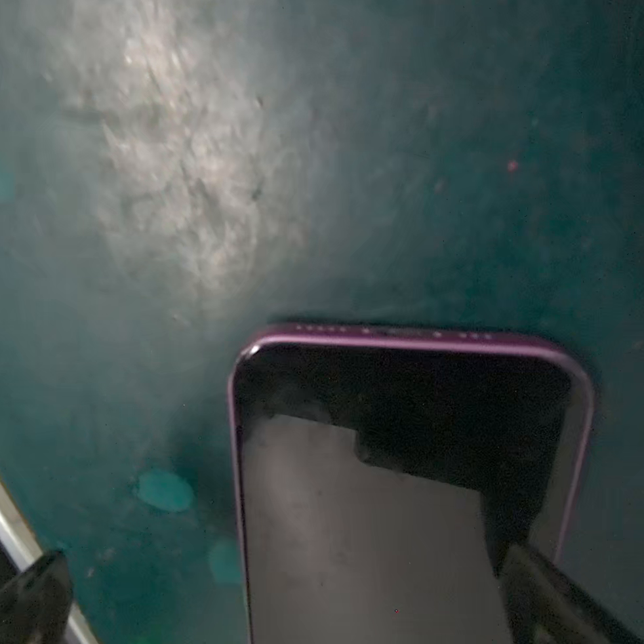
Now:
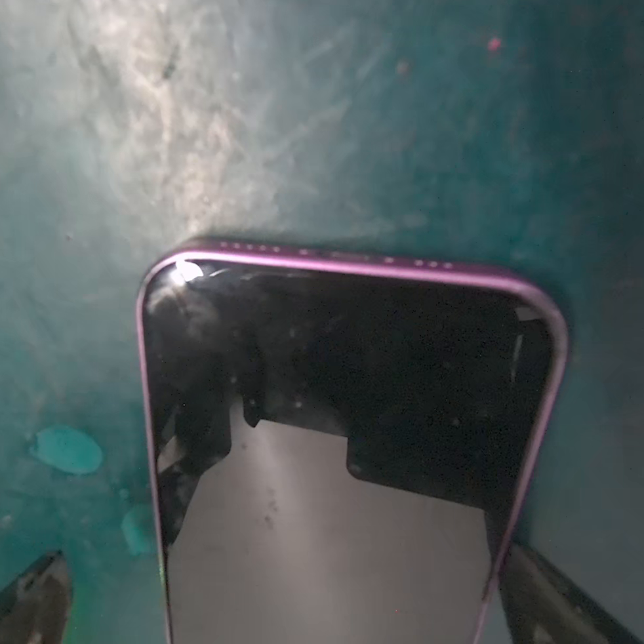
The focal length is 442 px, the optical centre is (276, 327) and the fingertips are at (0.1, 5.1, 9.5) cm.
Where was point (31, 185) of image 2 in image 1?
[146, 280]
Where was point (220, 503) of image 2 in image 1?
[298, 543]
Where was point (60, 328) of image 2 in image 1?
[163, 389]
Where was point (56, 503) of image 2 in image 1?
[152, 537]
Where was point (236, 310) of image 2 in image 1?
[312, 380]
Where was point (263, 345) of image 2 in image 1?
[335, 408]
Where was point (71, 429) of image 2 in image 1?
[167, 473]
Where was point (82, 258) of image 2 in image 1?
[184, 334]
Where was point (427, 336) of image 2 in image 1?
[474, 394]
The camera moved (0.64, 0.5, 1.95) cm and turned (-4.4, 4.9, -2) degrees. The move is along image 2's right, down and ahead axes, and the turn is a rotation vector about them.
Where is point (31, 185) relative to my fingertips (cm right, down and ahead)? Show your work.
Same point in image 1: (146, 280)
Lens distortion: small
Corrected for the turn = (146, 280) rotated by (4.4, -4.9, 2) degrees = (104, 238)
Parallax in x = 104 - 31 = 73 px
Pixels from centre = 104 - 276 = -172 px
Depth = (focal length · move right - pixels from centre · move ahead) / parallax = (442 · 0.64 - (-172) · 1.95) / 73 = (282.88 - (-335.4)) / 73 = 618.28 / 73 = 8.5 cm
Right of the camera ≈ -4.7 cm
Down from the camera ≈ -2.5 cm
Offset = (right, down, depth) - fingertips = (-4.7, -2.5, 8.5) - (0.1, 5.1, 9.5) = (-4.8, -7.6, -1.0) cm
Is that point where the fingertips would close? no
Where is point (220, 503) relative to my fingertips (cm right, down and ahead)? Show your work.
Same point in image 1: (298, 543)
Lens distortion: small
Corrected for the turn = (298, 543) rotated by (4.4, -4.9, 2) degrees = (253, 502)
Parallax in x = 253 - 220 = 33 px
Pixels from centre = 253 - 276 = -23 px
Depth = (focal length · move right - pixels from centre · move ahead) / parallax = (442 · 0.64 - (-23) · 1.95) / 33 = (282.88 - (-44.85)) / 33 = 327.73 / 33 = 9.9 cm
Right of the camera ≈ -1.3 cm
Down from the camera ≈ 3.7 cm
Offset = (right, down, depth) - fingertips = (-1.3, 3.7, 9.9) - (0.1, 5.1, 9.5) = (-1.4, -1.4, 0.4) cm
Is that point where the fingertips would close? maybe
